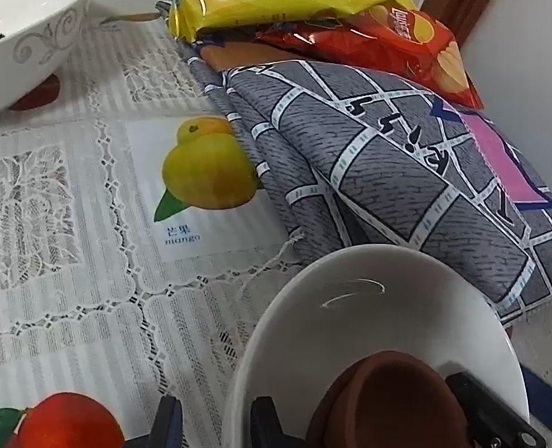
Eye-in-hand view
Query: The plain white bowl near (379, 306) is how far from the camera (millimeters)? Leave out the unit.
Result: 132
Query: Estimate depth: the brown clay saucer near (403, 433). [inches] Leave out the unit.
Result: 4.5
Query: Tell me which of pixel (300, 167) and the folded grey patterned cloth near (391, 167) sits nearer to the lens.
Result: folded grey patterned cloth near (391, 167)
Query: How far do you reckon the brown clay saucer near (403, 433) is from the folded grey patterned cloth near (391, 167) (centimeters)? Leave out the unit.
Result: 10.3
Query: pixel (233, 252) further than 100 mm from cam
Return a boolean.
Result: true
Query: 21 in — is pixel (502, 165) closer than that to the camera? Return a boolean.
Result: true
